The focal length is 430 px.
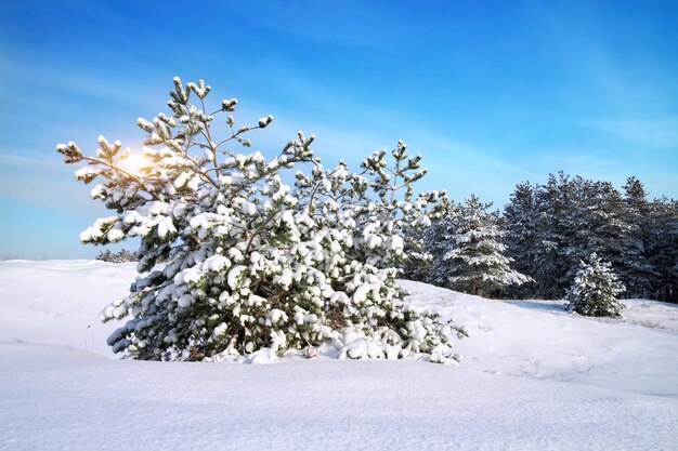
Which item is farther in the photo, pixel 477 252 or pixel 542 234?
pixel 542 234

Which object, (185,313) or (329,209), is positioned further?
(329,209)

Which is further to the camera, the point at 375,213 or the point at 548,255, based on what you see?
the point at 548,255

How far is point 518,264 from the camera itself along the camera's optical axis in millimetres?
37156

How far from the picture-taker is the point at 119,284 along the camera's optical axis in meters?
14.0

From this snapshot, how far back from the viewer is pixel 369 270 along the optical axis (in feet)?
18.4

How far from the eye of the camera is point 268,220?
457cm

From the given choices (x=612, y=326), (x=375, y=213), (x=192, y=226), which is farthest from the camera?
(x=612, y=326)

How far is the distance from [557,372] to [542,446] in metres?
8.92

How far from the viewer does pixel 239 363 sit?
13.1 feet

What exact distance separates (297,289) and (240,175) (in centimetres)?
142

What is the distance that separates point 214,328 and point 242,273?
76cm

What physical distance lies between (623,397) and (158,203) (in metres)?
4.41

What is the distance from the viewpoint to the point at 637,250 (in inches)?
1315

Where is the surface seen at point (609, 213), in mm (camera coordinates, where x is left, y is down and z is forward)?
(-21416, -944, 34031)

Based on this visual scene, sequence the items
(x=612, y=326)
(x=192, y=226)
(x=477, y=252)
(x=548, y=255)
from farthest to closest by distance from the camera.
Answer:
(x=548, y=255)
(x=477, y=252)
(x=612, y=326)
(x=192, y=226)

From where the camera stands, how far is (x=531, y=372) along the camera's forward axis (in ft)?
31.0

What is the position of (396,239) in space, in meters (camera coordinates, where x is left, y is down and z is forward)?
(-0.72, 0.18, 5.37)

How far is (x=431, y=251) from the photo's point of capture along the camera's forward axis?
1420 inches

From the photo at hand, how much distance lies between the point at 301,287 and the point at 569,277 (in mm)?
33406

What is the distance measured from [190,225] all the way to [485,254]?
85.3 ft

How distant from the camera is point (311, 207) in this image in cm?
552

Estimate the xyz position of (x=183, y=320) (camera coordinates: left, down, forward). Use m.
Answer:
(1.84, 1.13, 5.09)
